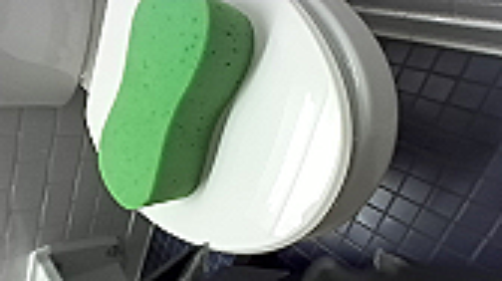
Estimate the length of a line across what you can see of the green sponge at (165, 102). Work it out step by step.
True size ≈ 10.7 cm
Endpoints: (120, 90), (215, 116)
Apparent size = √((215 − 120)² + (116 − 90)²) = 98 px
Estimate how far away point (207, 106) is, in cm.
25.5
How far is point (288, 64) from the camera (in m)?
0.23
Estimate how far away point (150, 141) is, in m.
0.25
